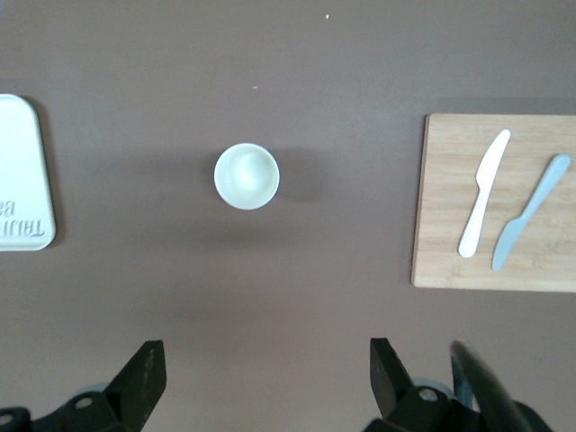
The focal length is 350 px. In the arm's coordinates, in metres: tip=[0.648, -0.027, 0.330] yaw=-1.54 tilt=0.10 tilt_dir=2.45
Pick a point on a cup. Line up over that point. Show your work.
Cup: pixel (247, 173)
Going straight down, the gripper lands at: (295, 214)
Gap right in the image ≈ -0.059 m
Gap up in the image ≈ 0.062 m
Image right, in the arm's axes = (cos(yaw), sin(yaw)) = (cos(-1.54), sin(-1.54)) = (0.031, -1.000)
Image up, in the arm's axes = (-sin(yaw), cos(yaw)) = (1.000, 0.031)
Move = gap right · image right + gap up · image up = -0.059 · (0.031, -1.000) + 0.062 · (1.000, 0.031) = (0.060, 0.061) m
Target = tip + move = (0.648, -0.027) + (0.060, 0.061) = (0.708, 0.034) m
Length of the move = √(0.060² + 0.061²) = 0.086 m
Lined up before the move (within 0.02 m)? 0.086 ≥ 0.02, so no
